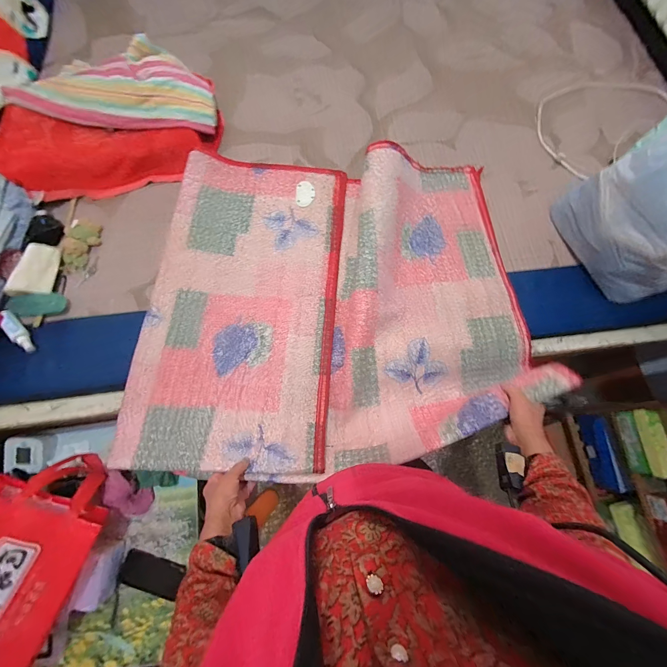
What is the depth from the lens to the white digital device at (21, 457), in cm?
81.6
